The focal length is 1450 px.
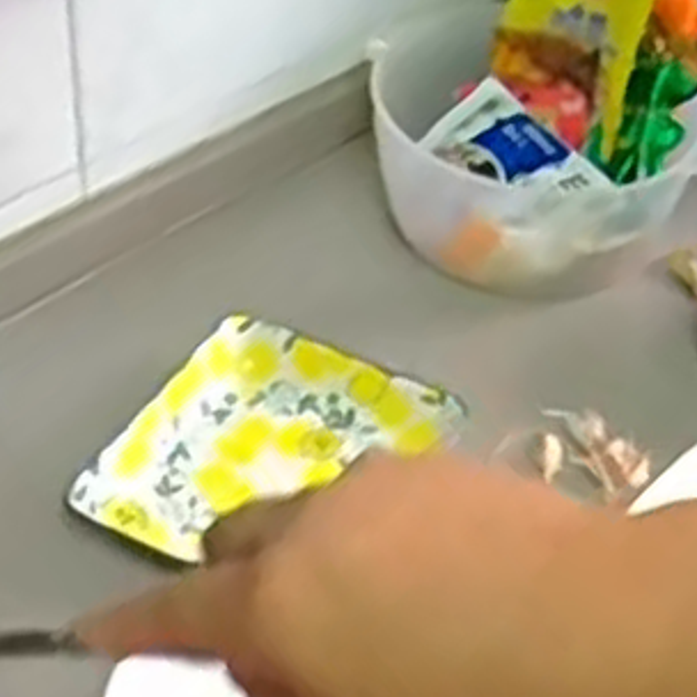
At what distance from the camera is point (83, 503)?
83.6cm

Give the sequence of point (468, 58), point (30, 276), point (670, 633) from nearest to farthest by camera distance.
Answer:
point (670, 633)
point (30, 276)
point (468, 58)

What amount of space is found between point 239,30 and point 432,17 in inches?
6.01

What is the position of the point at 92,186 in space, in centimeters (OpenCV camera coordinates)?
(-17.0, -11.0, 99.5)

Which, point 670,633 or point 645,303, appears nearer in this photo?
point 670,633

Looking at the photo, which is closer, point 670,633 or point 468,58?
point 670,633

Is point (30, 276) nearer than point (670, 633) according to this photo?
No

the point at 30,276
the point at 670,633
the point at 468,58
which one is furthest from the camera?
the point at 468,58

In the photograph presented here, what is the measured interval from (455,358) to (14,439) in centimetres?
29.5

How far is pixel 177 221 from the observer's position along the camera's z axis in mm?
1040

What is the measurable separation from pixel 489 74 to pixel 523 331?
22.2cm

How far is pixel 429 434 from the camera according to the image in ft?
2.969

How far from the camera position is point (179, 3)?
3.145 feet

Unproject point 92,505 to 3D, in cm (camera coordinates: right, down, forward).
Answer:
(-13.9, 8.5, 83.6)

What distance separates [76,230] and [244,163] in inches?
4.99

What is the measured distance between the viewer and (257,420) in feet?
2.968

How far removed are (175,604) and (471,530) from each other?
0.078 meters

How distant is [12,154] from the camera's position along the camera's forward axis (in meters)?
0.938

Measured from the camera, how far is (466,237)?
0.979 meters

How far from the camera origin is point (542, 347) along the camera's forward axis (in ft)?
3.314

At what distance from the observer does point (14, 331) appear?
980 millimetres

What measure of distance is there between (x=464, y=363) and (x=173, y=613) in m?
0.684

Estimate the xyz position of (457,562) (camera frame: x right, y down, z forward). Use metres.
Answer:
(0.024, 0.045, 0.315)
